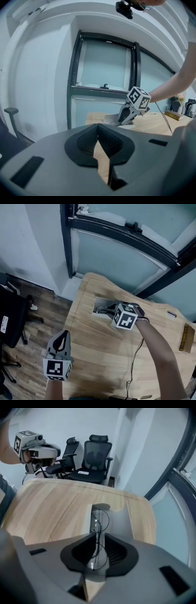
depth check: point 53,522 vs point 126,494, which is farther
point 126,494
Is point 119,497 in excess of 8.7 centimeters from the lens? Reply YES or NO.
YES
What distance separates point 151,527 from the camera in cm?
13.8 centimeters
